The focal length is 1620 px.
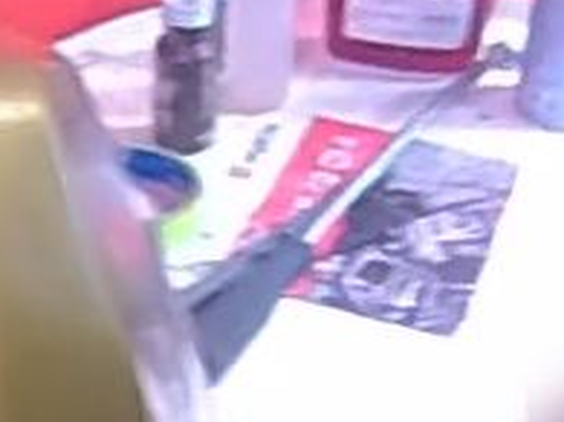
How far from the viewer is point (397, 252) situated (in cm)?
84.9

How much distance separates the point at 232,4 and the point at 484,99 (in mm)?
167

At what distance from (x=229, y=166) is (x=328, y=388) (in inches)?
7.87

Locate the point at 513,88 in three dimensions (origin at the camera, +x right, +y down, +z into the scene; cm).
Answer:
(14.5, -7.7, 101.9)

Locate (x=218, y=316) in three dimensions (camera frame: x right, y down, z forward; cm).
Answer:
(-3.1, 5.1, 78.1)

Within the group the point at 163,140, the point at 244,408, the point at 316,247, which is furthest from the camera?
the point at 163,140

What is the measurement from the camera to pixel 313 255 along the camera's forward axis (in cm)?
82.4

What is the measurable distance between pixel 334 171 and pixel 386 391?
18.8 cm

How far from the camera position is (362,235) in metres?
0.853

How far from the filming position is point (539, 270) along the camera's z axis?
0.854 metres

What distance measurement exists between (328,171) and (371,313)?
0.127 metres

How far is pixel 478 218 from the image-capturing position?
88.7 centimetres

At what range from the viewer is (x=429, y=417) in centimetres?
74.1

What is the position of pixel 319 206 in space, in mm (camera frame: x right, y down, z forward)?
(20, -2, 859)

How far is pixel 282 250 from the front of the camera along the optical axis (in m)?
0.823

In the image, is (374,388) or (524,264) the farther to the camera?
(524,264)

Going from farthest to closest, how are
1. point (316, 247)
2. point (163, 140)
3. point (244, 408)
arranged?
point (163, 140) > point (316, 247) > point (244, 408)

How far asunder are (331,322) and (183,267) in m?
0.085

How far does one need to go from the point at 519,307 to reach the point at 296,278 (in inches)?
4.47

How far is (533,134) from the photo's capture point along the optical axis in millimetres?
960

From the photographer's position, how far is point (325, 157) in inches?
36.34

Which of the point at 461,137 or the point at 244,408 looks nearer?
the point at 244,408

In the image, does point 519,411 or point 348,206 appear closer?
point 519,411
